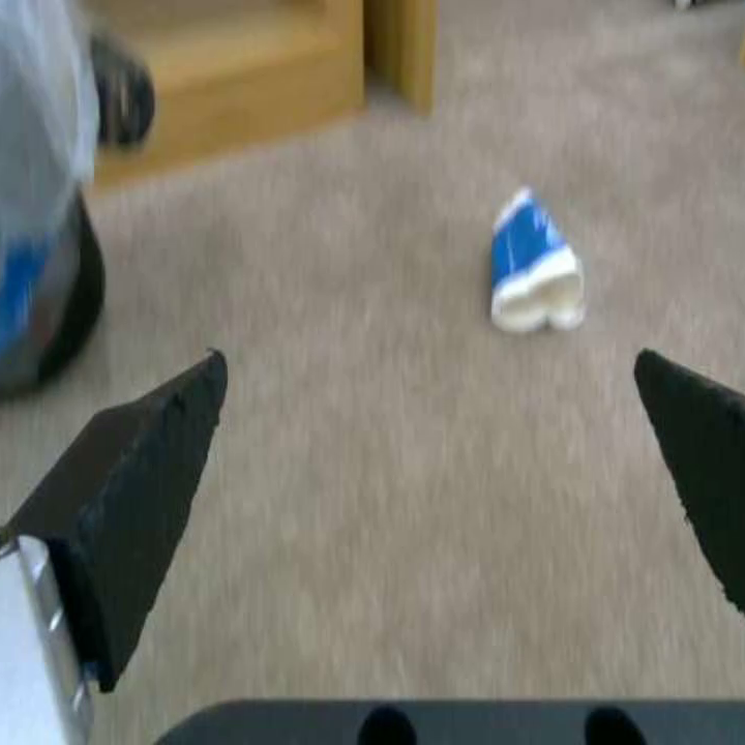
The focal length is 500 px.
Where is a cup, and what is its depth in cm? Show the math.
Position in the image: (531, 264)
Edge pixels: (490, 260), (580, 260)
Span in pixels = 580 - 490 = 90 px
Physical span ~ 9.9 cm
Depth = focal length * physical span / span in pixels = 500 * 9.9 / 90 = 55.0 cm
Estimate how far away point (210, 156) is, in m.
0.739
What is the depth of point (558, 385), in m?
0.529
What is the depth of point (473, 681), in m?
0.367
